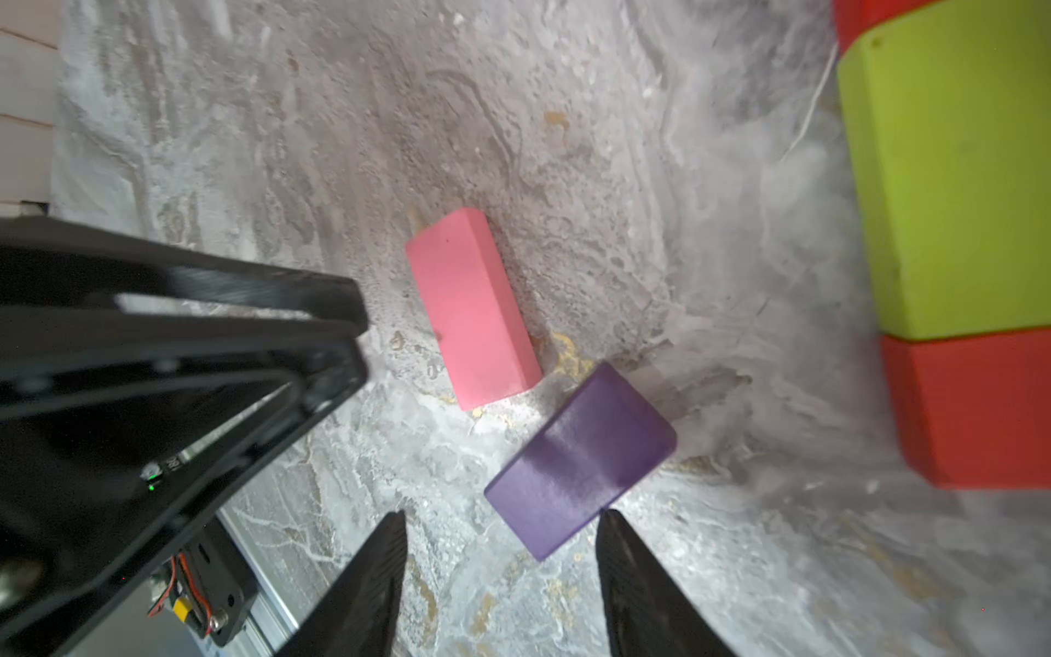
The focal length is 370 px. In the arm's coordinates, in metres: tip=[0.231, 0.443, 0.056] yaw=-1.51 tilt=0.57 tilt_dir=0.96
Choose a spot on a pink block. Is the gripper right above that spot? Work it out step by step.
Pink block: at (454, 256)
Going straight down, the gripper lands at: (543, 484)
Offset right in the picture ≈ -0.032 m
Offset up in the picture ≈ 0.068 m
Picture right, in the arm's axes = (cos(yaw), sin(yaw)) = (cos(-1.51), sin(-1.51)) = (0.061, -0.998)
Picture up, in the arm's axes = (-sin(yaw), cos(yaw)) = (0.998, 0.061)
Move = offset right × picture right + offset up × picture up = -0.032 × (0.061, -0.998) + 0.068 × (0.998, 0.061) = (0.066, 0.036) m
Goal = tip + move = (0.231, 0.443) + (0.066, 0.036) = (0.297, 0.479) m
Length of the move = √(0.066² + 0.036²) = 0.075 m
Lined up (within 0.02 m)? 0.075 ≥ 0.02, so no
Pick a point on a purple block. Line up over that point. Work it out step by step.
Purple block: at (607, 436)
Going straight down, the gripper lands at: (543, 484)
Offset right in the picture ≈ 0.020 m
Offset up in the picture ≈ 0.019 m
Picture right, in the arm's axes = (cos(yaw), sin(yaw)) = (cos(-1.51), sin(-1.51)) = (0.061, -0.998)
Picture up, in the arm's axes = (-sin(yaw), cos(yaw)) = (0.998, 0.061)
Move = offset right × picture right + offset up × picture up = 0.020 × (0.061, -0.998) + 0.019 × (0.998, 0.061) = (0.020, -0.019) m
Goal = tip + move = (0.231, 0.443) + (0.020, -0.019) = (0.251, 0.424) m
Length of the move = √(0.020² + (-0.019)²) = 0.028 m
Lined up already (within 0.02 m)? 0.028 ≥ 0.02, so no
